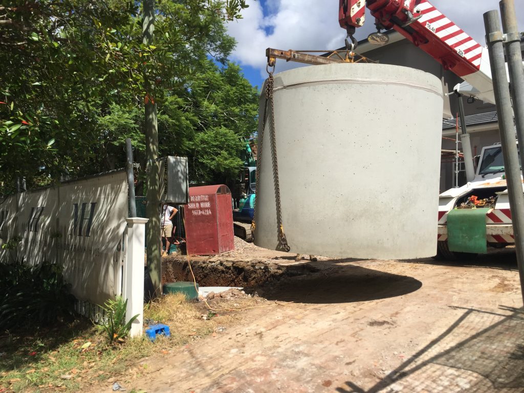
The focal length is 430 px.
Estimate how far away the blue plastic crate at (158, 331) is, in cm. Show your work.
Opposite edges: (145, 334), (169, 328)
True size ≈ 27.8 cm
Size in the image = √((169 - 145)² + (334 - 328)²) = 25 px
Depth = focal length × true size / size in the image = 430 × 27.8 / 25 = 478.2 cm
